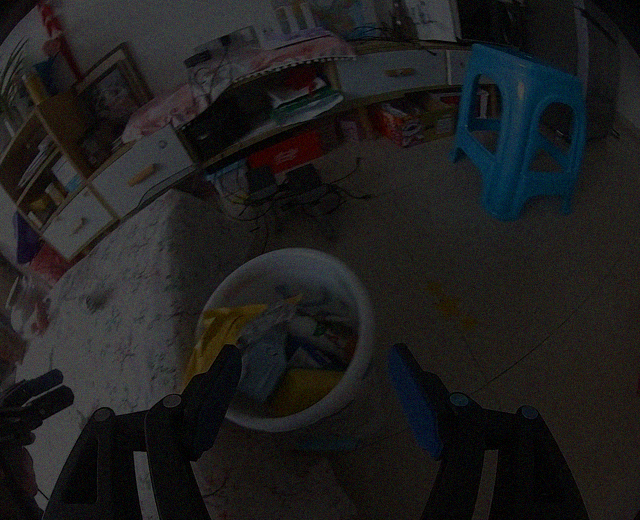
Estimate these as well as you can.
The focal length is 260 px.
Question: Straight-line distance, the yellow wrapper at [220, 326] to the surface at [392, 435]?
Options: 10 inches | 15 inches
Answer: 15 inches

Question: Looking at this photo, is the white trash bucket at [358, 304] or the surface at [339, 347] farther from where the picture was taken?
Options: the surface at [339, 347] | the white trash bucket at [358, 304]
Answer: the surface at [339, 347]

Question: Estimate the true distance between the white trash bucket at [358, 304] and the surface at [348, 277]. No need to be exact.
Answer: 1 inch

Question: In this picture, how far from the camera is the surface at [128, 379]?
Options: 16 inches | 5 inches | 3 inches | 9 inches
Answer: 9 inches

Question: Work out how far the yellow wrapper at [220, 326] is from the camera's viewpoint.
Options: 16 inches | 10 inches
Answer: 10 inches

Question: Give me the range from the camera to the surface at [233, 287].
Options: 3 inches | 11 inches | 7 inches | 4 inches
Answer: 11 inches

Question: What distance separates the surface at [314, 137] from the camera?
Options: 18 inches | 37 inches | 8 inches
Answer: 37 inches

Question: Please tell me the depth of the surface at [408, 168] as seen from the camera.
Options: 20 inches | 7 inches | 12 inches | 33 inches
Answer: 33 inches

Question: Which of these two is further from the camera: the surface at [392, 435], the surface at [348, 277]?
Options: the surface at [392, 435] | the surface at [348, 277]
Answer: the surface at [392, 435]

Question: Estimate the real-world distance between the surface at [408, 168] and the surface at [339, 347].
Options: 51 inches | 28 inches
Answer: 28 inches

